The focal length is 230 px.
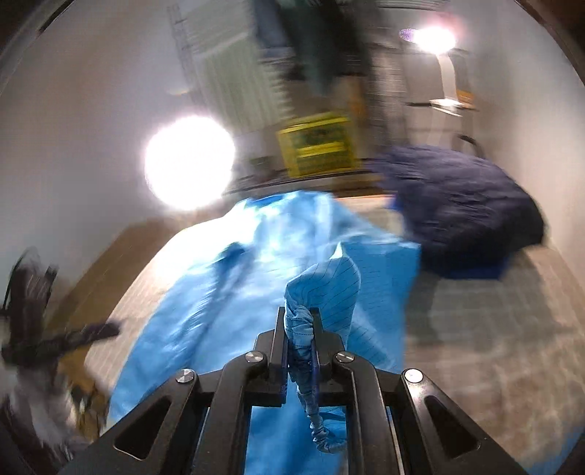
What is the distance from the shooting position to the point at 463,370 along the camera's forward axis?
0.621 ft

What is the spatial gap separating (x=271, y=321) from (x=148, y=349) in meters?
0.26

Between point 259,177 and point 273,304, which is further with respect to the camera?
point 259,177

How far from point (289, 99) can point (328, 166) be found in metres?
0.42

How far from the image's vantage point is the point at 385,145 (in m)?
0.80

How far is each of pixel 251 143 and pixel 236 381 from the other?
134.9cm

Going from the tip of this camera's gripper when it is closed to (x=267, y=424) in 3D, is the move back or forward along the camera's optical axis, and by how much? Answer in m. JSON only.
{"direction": "forward", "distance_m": 0.075}

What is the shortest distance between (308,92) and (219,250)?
3.319 ft

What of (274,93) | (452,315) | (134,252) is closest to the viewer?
(452,315)

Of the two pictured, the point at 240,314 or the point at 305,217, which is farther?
the point at 305,217

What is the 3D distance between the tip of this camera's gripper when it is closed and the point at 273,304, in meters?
0.24

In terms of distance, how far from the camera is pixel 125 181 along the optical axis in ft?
6.80

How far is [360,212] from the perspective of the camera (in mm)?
539

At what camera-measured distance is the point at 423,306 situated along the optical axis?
0.927ft

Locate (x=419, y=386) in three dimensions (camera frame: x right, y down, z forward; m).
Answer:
(0.043, 0.045, 0.059)

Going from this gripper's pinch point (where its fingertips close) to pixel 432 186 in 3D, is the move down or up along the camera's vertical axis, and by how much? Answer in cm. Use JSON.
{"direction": "up", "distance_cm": 15.7}

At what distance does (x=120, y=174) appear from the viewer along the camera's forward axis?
2023mm

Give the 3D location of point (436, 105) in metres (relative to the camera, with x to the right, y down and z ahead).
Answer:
(0.655, -0.682, 0.709)

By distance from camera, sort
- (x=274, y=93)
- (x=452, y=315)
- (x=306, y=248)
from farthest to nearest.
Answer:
(x=274, y=93)
(x=306, y=248)
(x=452, y=315)

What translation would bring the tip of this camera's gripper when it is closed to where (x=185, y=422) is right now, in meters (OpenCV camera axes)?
(-0.034, 0.015, -0.080)

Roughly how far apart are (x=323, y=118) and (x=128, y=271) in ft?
5.54

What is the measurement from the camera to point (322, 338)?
0.310ft

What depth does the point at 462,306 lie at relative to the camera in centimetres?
25.9

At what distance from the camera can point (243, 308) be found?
37.5 centimetres

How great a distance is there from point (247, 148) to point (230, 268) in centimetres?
100.8

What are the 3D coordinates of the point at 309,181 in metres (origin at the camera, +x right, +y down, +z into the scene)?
(0.081, -0.376, 1.130)

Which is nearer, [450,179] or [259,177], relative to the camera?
[450,179]
